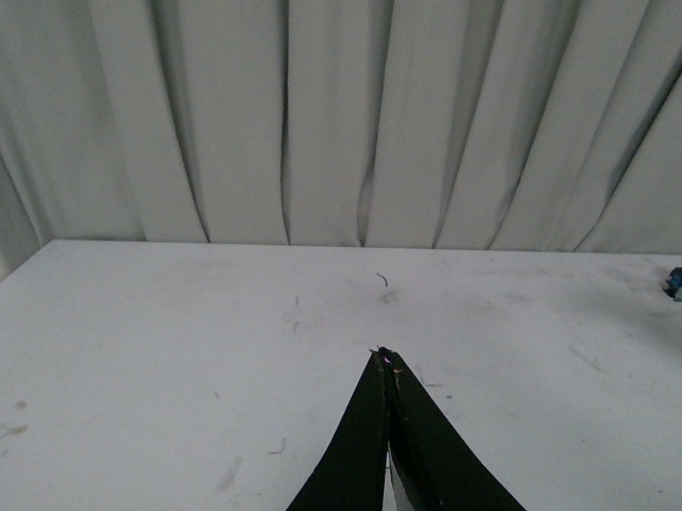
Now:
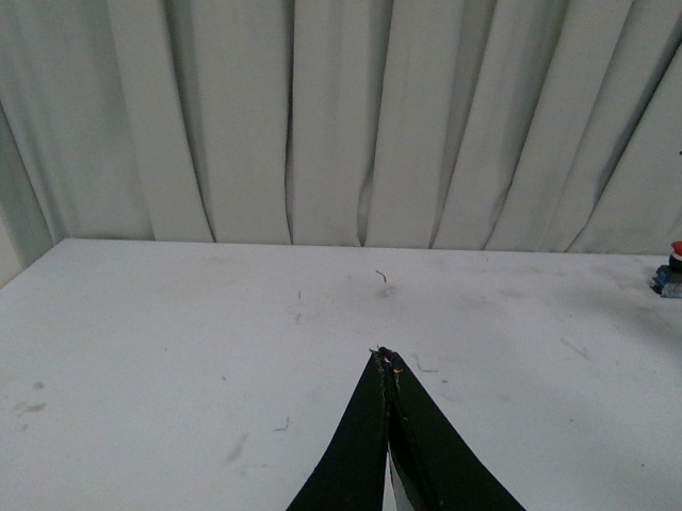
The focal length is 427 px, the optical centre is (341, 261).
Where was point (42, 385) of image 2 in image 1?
[24, 405]
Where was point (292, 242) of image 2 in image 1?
[289, 242]
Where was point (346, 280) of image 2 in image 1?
[346, 284]
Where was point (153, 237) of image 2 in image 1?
[145, 238]
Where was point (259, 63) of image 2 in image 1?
[252, 56]
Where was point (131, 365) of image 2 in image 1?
[119, 381]
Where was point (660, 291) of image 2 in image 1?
[673, 294]
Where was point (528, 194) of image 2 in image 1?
[536, 193]
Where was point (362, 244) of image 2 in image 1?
[362, 244]
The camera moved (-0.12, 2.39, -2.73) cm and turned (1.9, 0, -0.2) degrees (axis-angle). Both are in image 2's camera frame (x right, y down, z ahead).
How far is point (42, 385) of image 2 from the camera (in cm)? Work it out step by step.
Same point in image 1: (24, 405)
Lens distortion: small
Corrected for the turn = (24, 405) rotated by (-1.9, 0, 0.2) degrees = (20, 420)
Disparity in y = 420 - 385 = 35 px
Pixels from centre = 420 - 261 = 159 px
Depth = (focal length * move down - pixels from centre * move ahead) / disparity = (427 * 2.39 - 159 * (-2.73)) / 35 = (1020.53 - (-434.07)) / 35 = 1454.6 / 35 = 41.6 cm
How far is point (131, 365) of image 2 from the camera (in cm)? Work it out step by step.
Same point in image 1: (119, 381)
Lens distortion: small
Corrected for the turn = (119, 381) rotated by (-1.9, 0, 0.2) degrees = (116, 396)
Disparity in y = 396 - 365 = 31 px
Pixels from centre = 396 - 261 = 135 px
Depth = (focal length * move down - pixels from centre * move ahead) / disparity = (427 * 2.39 - 135 * (-2.73)) / 31 = (1020.53 - (-368.55)) / 31 = 1389.08 / 31 = 44.8 cm
